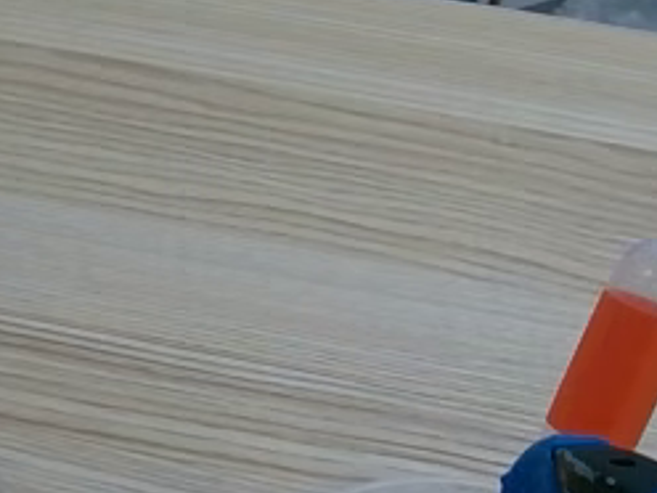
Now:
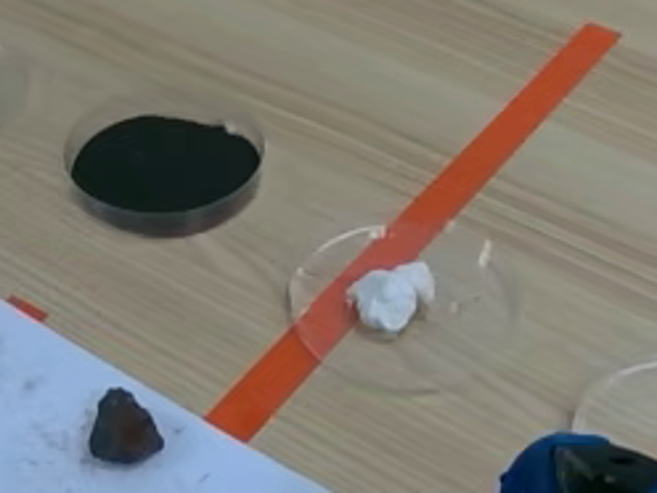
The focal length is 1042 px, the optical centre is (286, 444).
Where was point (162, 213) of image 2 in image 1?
out of view
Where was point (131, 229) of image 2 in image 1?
out of view
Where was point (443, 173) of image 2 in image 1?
out of view
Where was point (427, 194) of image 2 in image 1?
out of view
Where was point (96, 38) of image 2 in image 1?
out of view
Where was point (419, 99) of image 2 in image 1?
out of view
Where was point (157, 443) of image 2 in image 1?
out of view
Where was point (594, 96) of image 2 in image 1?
out of view
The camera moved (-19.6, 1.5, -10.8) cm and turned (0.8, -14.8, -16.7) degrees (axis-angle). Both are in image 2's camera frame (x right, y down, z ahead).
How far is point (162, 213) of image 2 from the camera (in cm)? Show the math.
Same point in image 1: out of view, so can't triangulate
Estimated depth ≈ 44.4 cm
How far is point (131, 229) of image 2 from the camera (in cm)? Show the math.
Same point in image 1: out of view, so can't triangulate
Estimated depth ≈ 44.9 cm
